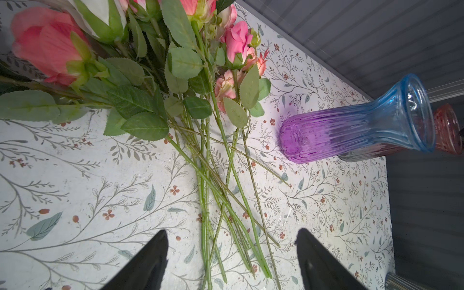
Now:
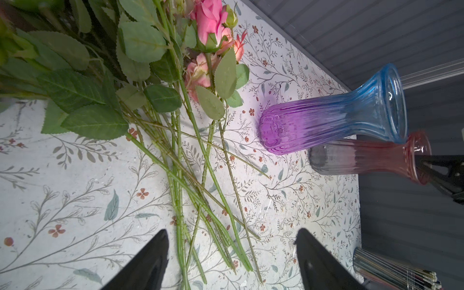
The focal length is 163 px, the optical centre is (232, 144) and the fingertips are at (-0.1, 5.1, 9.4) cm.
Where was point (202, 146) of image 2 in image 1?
[228, 150]
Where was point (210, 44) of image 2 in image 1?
[237, 62]
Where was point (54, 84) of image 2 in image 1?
[118, 96]
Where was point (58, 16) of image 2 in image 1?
[124, 46]
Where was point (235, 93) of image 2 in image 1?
[258, 104]
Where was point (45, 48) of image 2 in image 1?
[115, 70]
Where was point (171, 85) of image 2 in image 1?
[204, 96]
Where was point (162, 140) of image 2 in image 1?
[194, 143]
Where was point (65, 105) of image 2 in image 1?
[124, 112]
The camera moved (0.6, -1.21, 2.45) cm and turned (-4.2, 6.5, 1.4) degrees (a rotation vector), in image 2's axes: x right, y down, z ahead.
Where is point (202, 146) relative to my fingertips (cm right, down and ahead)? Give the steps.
In image 1: (228, 150)
Lens distortion: small
Corrected for the turn = (228, 150) rotated by (4.2, -6.5, -1.4) degrees = (209, 138)
Shift in y = 138 − 146 = -8 px, too small to triangulate
Depth ≈ 22.0 cm
Right of the camera = (x − centre x) × depth / focal length = (202 − 232) × 22.0 / 163 = -4.0 cm
Down from the camera = (y − centre y) × depth / focal length = (146 − 144) × 22.0 / 163 = 0.3 cm
From the fingertips = (right, down, depth) − fingertips = (-4.0, 0.3, 22.0) − (-0.1, 5.1, 9.4) = (-3.9, -4.8, 12.6) cm
If I closed now, would that point be between the fingertips? no
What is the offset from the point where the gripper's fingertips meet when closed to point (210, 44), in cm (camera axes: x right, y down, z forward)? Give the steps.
In image 1: (237, 62)
Lens distortion: small
Corrected for the turn = (237, 62) rotated by (4.2, -6.5, -1.4) degrees = (216, 46)
Shift in x = 216 − 210 = 6 px, too small to triangulate
Depth ≈ 23.2 cm
Right of the camera ≈ -3.1 cm
Down from the camera ≈ -13.4 cm
From the fingertips = (right, down, depth) − fingertips = (-3.1, -13.4, 23.2) − (-0.1, 5.1, 9.4) = (-3.0, -18.5, 13.8) cm
If I closed now, would that point be between the fingertips? no
